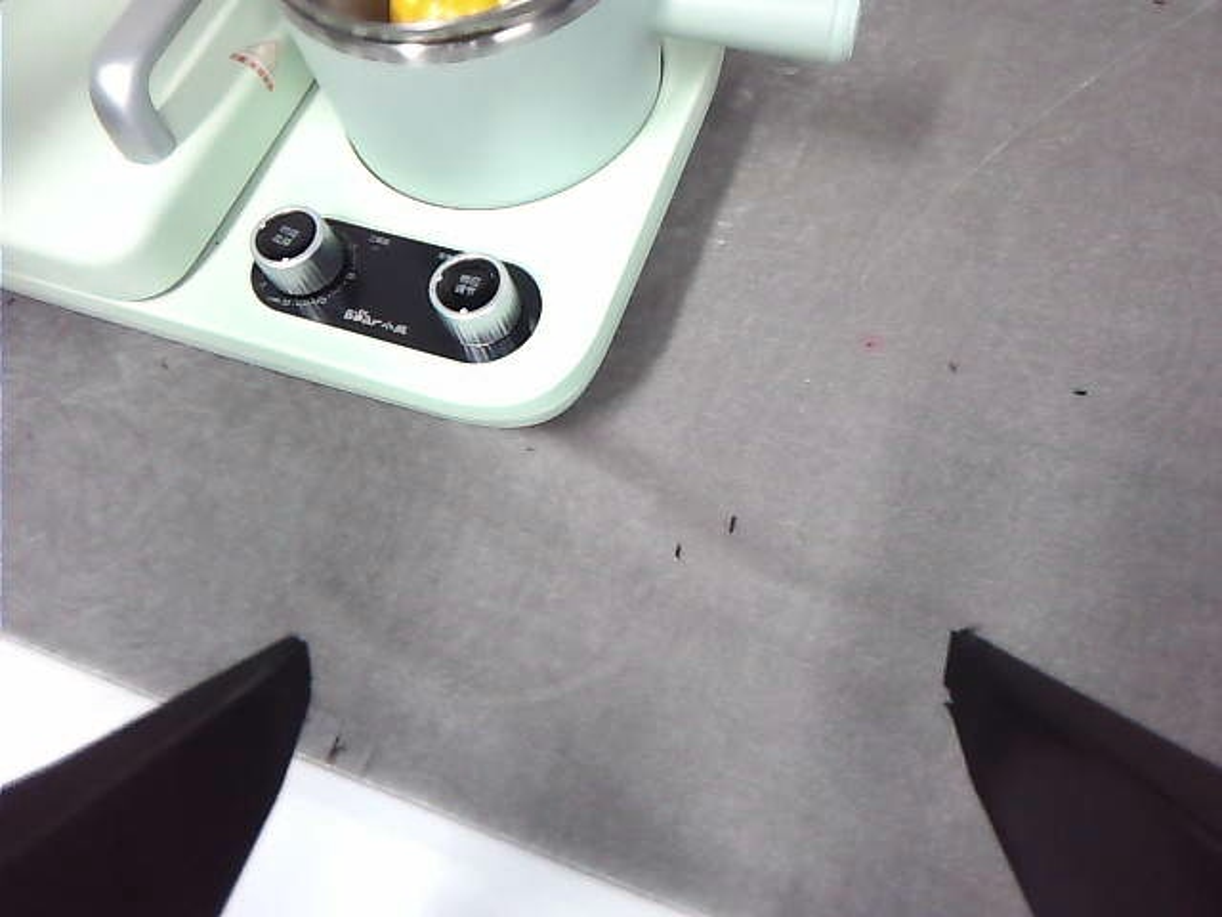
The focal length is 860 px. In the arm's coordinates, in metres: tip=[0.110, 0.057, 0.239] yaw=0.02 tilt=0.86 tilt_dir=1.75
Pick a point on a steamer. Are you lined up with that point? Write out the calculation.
Steamer: pixel (487, 115)
Where the gripper would land if it went straight down: (733, 809)
Offset right in the image: about -0.076 m
Offset up in the image: about 0.243 m
Image right, in the arm's axes = (cos(yaw), sin(yaw)) = (cos(0.02), sin(0.02)) = (1.000, 0.020)
Image up, in the arm's axes = (-sin(yaw), cos(yaw)) = (-0.020, 1.000)
Move = offset right * image right + offset up * image up = -0.076 * (1.000, 0.020) + 0.243 * (-0.020, 1.000) = (-0.081, 0.241) m
Target = tip + move = (0.110, 0.057) + (-0.081, 0.241) = (0.029, 0.298) m
Distance to move = sqrt((-0.081)^2 + 0.241^2) = 0.254 m
Lined up (within 0.02 m)? 0.254 >= 0.02, so no
